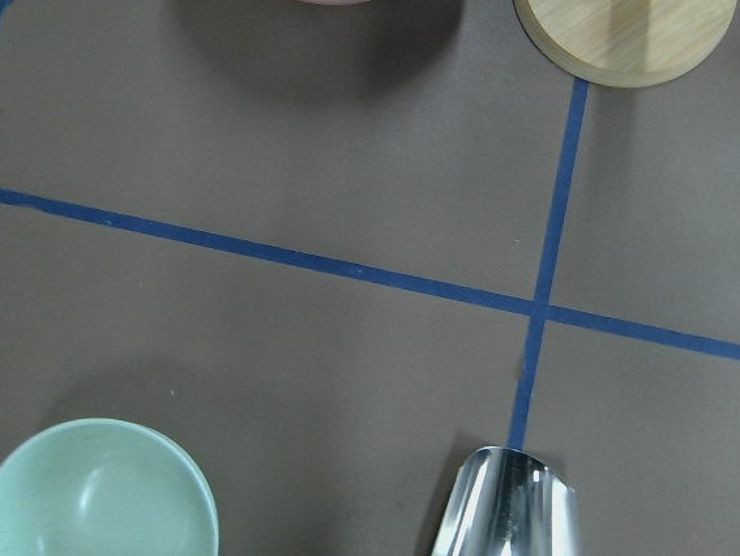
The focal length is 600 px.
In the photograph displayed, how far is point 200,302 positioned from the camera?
1.291 ft

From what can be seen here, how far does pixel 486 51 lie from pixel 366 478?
0.295 metres

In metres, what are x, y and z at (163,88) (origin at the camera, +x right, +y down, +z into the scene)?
(-0.141, -0.130, 0.407)

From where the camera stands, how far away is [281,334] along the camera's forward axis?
15.44 inches

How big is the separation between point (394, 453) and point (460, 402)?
5.3cm

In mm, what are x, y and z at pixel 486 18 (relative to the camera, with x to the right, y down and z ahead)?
(80, -178, 414)

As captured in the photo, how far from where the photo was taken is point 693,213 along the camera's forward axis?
1.320 feet

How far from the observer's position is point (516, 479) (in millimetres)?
370

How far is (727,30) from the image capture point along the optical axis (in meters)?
0.415

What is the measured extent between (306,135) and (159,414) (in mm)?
207

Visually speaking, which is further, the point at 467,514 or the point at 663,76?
the point at 663,76

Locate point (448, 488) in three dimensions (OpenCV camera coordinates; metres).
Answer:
(0.049, 0.133, 0.384)

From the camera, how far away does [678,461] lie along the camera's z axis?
38.7cm

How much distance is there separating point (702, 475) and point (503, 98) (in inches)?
10.80

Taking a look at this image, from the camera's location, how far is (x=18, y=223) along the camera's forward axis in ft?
1.302

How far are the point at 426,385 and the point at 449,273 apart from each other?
74mm

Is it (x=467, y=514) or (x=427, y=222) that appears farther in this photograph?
(x=427, y=222)

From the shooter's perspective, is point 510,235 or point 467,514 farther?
point 510,235

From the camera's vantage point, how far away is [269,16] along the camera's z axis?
413 mm

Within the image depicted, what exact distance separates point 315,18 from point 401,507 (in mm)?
329

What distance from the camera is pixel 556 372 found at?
0.391 m
